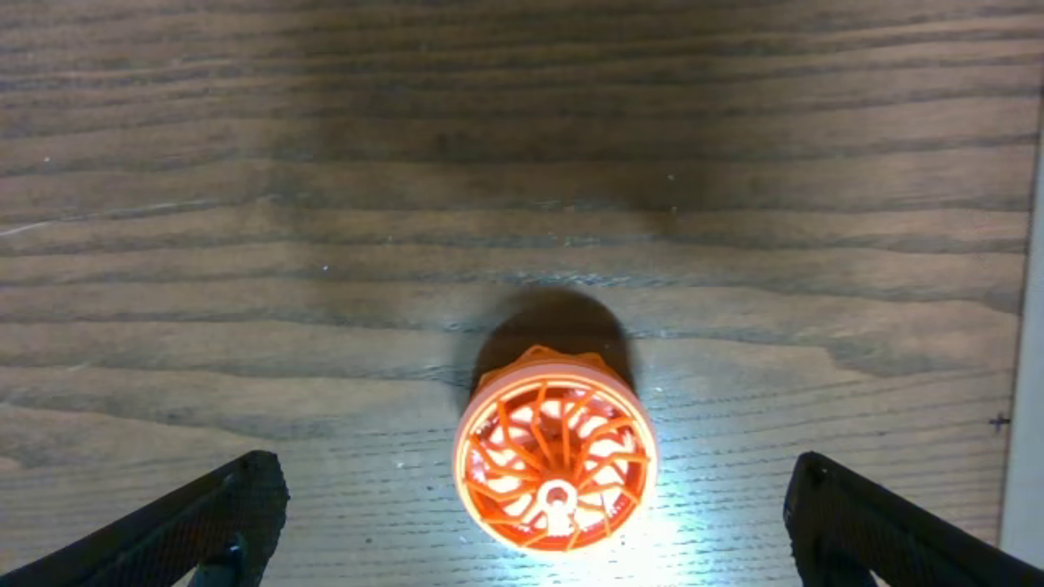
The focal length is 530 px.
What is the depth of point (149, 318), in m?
0.148
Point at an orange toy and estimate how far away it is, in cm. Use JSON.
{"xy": [557, 455], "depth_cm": 12.6}
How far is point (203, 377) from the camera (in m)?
0.151
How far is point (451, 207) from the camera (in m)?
0.141
